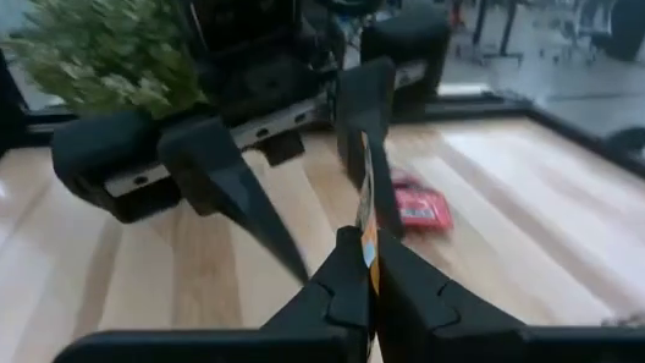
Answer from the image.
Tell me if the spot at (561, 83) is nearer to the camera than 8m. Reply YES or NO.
YES.
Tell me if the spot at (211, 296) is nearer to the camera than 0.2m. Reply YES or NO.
NO.
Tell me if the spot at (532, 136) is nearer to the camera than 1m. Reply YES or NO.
YES.
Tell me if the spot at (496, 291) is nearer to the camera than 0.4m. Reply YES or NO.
YES.
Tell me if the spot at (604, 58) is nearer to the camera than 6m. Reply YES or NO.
YES.
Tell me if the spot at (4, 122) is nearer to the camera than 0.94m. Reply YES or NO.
YES.
